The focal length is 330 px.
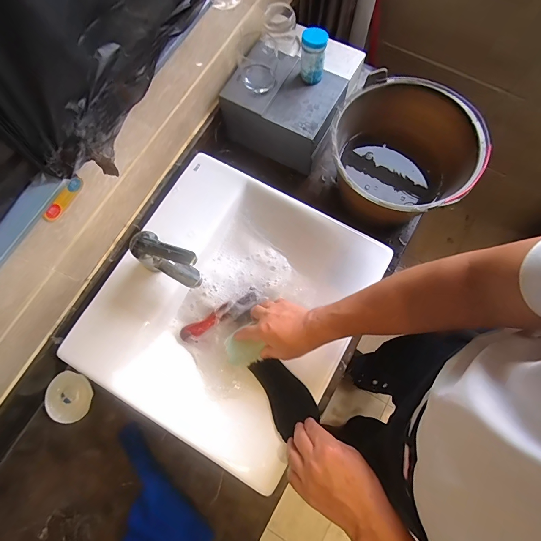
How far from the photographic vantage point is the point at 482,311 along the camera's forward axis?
13.94 inches

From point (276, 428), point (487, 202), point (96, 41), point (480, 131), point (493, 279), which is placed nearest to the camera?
point (493, 279)

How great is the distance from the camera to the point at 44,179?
16.89 inches

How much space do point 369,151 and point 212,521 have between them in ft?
2.61

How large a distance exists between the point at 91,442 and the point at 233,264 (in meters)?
0.45

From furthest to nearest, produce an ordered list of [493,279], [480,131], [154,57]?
[480,131] > [154,57] > [493,279]

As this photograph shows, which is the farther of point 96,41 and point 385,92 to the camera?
point 385,92

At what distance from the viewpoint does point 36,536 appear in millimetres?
605

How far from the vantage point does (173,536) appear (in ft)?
1.89

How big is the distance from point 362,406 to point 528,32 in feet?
3.96

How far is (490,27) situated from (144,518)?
136.3 cm

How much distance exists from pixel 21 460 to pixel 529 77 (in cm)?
151.2

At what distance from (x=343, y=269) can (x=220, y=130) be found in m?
0.45

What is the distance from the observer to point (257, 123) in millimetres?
696

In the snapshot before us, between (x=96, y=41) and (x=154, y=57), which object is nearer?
(x=96, y=41)

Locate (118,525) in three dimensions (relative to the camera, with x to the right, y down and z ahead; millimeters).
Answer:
(-285, 479, 619)

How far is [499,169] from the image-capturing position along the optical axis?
117.4 cm

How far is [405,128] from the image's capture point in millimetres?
683

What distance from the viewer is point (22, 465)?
25.28 inches

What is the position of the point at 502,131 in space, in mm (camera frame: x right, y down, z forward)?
(748, -448, 1063)

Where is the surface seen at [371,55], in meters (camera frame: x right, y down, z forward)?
(0.311, -0.664, 1.020)

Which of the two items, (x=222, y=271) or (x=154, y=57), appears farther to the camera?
(x=222, y=271)

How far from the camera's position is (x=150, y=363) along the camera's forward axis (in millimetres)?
589
